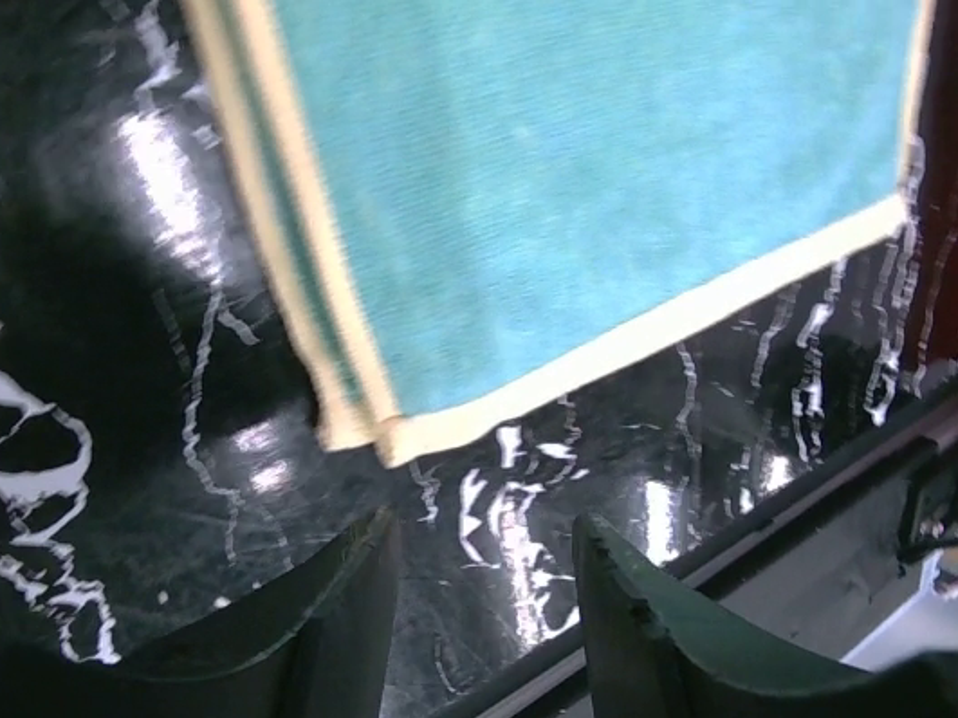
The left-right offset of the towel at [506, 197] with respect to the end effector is 0.4 centimeters right.
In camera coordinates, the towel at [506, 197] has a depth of 17.4 centimeters.
